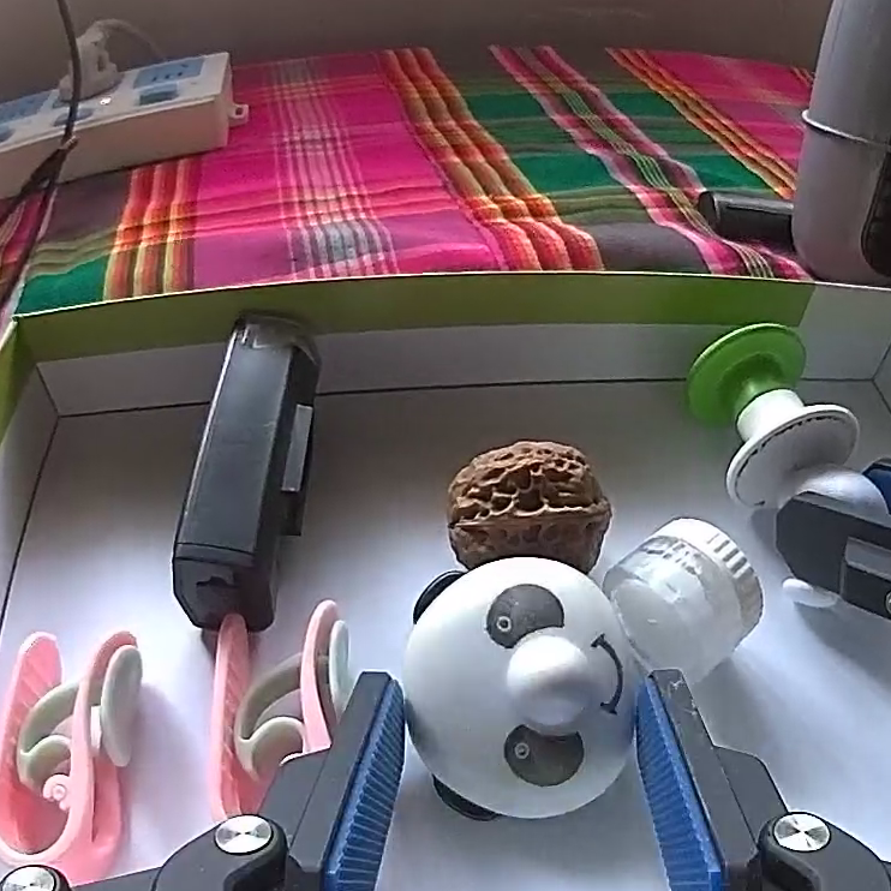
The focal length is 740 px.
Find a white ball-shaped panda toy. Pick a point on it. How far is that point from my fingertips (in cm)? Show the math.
Where the fingertips would meet: at (517, 695), depth ≈ 13.1 cm
White ball-shaped panda toy: at (515, 676), depth ≈ 11.1 cm
Ahead = object depth − fingertip depth = 11.1 − 13.1 = -2.0 cm
Right of the fingertips ≈ 0.0 cm
Down from the fingertips ≈ -0.8 cm
Straight-line distance = √(ahead² + right² + down²) = √((-2.0)² + 0.0² + (-0.8)²) = 2.2 cm
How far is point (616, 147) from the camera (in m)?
0.300
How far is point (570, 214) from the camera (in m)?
0.254
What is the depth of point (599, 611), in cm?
12.2
